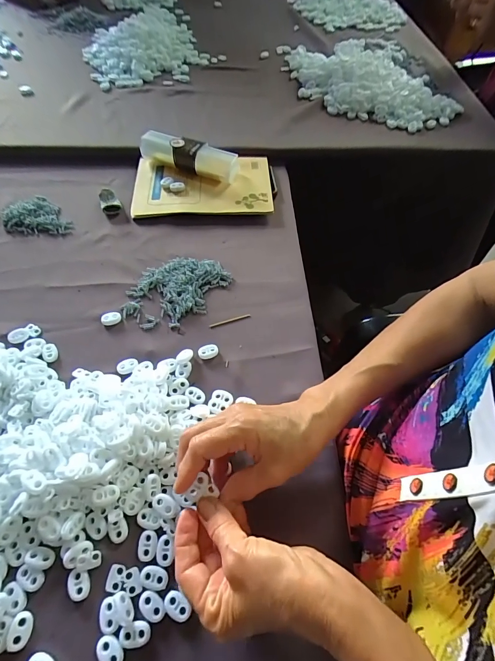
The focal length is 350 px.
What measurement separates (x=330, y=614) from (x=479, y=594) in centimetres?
8.4

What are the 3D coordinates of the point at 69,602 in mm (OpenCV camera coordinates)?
(-139, 212, 272)

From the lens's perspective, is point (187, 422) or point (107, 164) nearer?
point (187, 422)

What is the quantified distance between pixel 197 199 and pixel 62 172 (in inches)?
9.32

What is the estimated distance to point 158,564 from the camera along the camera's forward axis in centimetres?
28.4

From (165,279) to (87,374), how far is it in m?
0.148

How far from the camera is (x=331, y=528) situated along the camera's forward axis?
29.6 centimetres

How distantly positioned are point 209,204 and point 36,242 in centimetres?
24.8

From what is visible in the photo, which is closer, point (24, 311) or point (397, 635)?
point (397, 635)

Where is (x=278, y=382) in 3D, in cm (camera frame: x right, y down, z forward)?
(3.4, 5.7, 37.7)

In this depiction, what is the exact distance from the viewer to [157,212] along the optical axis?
50.9 cm

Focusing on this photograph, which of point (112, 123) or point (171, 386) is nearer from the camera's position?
point (171, 386)

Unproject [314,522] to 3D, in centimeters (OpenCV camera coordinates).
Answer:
(5.8, 16.5, 29.9)

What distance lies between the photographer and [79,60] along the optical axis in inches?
30.42

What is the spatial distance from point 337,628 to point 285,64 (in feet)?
3.154

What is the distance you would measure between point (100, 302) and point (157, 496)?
9.46 inches

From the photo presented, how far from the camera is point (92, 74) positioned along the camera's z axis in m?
0.744

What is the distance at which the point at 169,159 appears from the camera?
55.8cm

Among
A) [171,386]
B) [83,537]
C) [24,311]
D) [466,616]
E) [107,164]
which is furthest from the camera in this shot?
[107,164]

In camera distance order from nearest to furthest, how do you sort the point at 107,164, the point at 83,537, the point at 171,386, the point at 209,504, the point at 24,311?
the point at 209,504, the point at 83,537, the point at 171,386, the point at 24,311, the point at 107,164

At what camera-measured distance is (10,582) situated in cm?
27.6

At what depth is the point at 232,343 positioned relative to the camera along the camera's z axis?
402mm

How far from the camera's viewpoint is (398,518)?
248 mm
